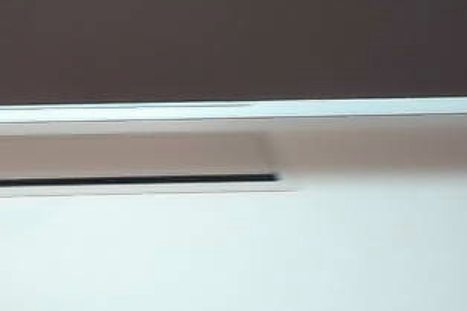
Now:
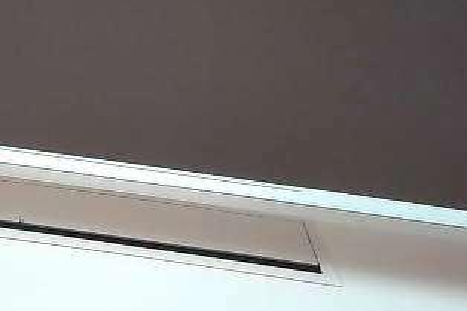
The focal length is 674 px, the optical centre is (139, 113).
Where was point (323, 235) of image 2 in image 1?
[275, 144]
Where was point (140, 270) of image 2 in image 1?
[101, 206]
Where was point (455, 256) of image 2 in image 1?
[404, 144]
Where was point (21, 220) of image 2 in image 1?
out of view
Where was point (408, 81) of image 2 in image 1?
out of view
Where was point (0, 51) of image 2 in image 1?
out of view
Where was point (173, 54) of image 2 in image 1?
out of view
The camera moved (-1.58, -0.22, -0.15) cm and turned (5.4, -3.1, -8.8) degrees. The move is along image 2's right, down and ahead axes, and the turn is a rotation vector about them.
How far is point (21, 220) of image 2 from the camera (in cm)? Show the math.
Match in image 1: out of view, so can't triangulate
Depth by eye ≈ 56.5 cm
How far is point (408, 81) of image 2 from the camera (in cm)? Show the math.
Match in image 1: out of view, so can't triangulate
Depth by eye ≈ 62.6 cm
